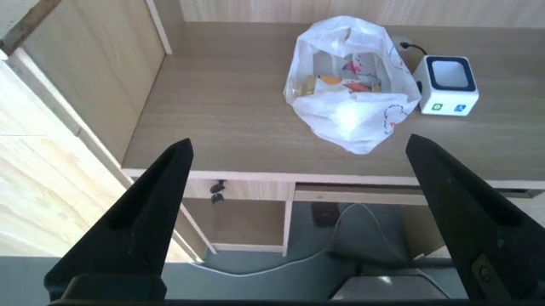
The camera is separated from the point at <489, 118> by 575 mm.
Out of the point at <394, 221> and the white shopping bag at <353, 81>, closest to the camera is the white shopping bag at <353, 81>.
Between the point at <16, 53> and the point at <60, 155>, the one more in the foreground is the point at <16, 53>.
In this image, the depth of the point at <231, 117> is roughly 572 mm.
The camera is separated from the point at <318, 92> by 531 mm.
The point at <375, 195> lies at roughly 589 mm from the camera.
